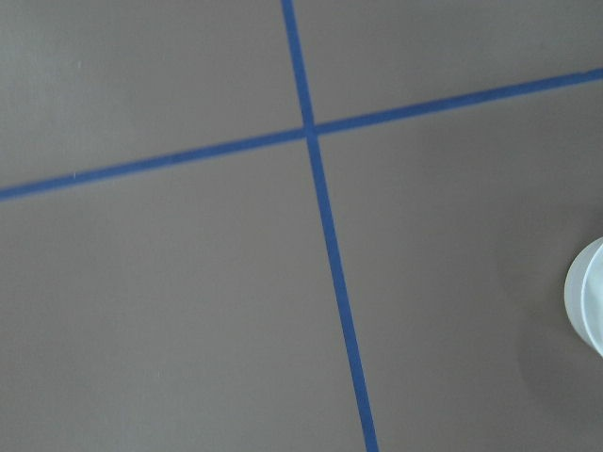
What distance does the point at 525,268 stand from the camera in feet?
1.19

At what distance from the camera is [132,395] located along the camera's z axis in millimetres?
372

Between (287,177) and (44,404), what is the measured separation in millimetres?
286

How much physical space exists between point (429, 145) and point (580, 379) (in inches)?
9.11

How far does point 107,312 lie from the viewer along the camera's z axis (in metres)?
0.37

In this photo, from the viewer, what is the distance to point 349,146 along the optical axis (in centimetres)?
36.9

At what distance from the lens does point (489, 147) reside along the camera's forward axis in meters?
0.36

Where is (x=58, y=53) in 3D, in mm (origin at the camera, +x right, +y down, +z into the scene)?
(-209, -151, 376)

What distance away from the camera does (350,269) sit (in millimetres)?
367

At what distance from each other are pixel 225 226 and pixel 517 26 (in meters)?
0.30

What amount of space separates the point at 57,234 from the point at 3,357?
11.6 cm

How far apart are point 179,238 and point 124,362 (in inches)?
4.53

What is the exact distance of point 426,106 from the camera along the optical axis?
0.37m

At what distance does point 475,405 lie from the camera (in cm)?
36.4

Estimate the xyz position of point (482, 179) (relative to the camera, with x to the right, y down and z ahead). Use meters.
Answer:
(0.151, -0.041, 0.365)

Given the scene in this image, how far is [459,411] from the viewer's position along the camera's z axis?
364mm

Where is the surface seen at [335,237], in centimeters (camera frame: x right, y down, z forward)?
(2.9, 0.8, 36.8)

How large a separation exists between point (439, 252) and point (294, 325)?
13.6 centimetres
